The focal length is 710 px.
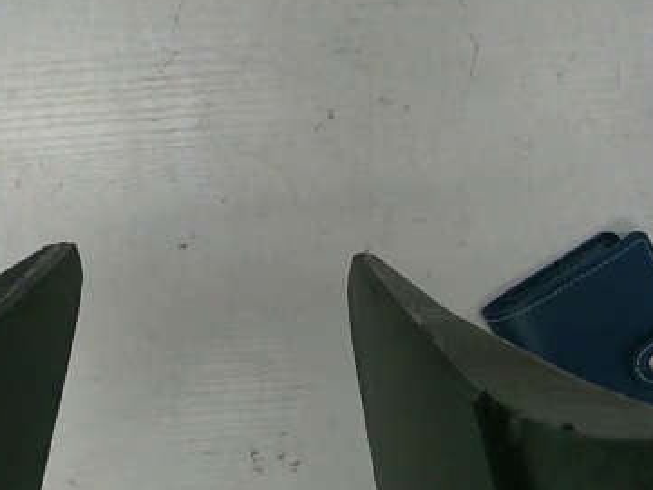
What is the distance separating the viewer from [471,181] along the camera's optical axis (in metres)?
0.325

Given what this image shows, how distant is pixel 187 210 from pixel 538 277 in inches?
6.22

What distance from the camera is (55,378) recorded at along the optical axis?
13.2 centimetres

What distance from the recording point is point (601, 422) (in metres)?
0.071

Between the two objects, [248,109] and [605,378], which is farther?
[605,378]

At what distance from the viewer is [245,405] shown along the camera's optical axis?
0.313m

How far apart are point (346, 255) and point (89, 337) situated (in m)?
0.116

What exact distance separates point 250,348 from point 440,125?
0.128 meters

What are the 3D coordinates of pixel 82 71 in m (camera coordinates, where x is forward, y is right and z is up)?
(0.285, -0.103, 0.073)

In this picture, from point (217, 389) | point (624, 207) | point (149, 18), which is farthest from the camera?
point (624, 207)

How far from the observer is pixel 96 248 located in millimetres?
294

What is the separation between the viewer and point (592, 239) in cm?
33.8

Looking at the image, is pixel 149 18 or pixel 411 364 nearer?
pixel 411 364

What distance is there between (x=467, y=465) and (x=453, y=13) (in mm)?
272

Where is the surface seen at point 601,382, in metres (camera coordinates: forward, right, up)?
(0.327, 0.117, -0.058)

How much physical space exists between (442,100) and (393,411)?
0.750ft

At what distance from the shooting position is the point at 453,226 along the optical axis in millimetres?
325

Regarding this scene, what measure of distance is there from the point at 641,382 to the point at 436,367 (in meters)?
0.271

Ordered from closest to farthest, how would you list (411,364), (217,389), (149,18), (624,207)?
(411,364) < (149,18) < (217,389) < (624,207)

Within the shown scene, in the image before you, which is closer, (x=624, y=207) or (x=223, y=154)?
(x=223, y=154)

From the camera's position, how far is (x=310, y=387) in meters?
0.319

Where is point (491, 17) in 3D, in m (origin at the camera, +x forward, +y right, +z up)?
(0.319, 0.073, 0.101)

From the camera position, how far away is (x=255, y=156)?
0.304 meters
